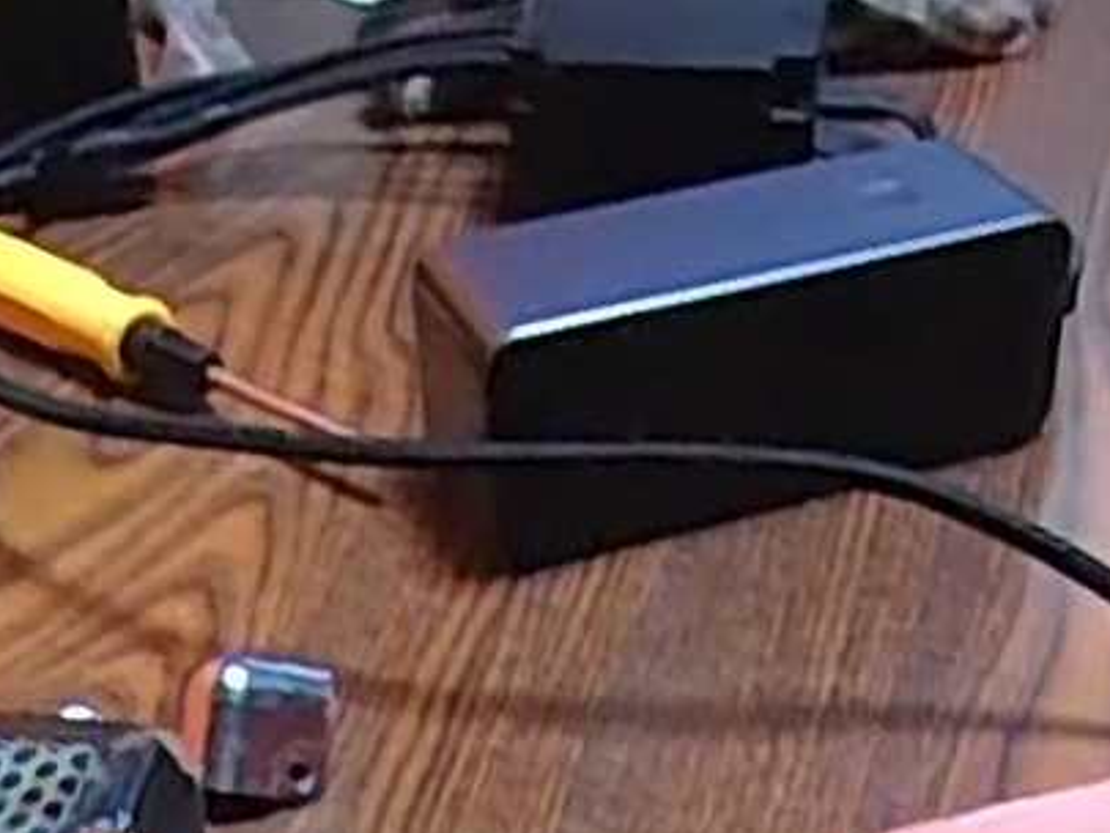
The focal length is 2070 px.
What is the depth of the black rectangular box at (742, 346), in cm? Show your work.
Edges: (422, 417), (1075, 280)
True size ≈ 14.2 cm
Size in pixels = √((1075 − 422)² + (417 − 280)²) = 667 px
Depth = focal length × true size / size in pixels = 2070 × 14.2 / 667 = 44.1 cm
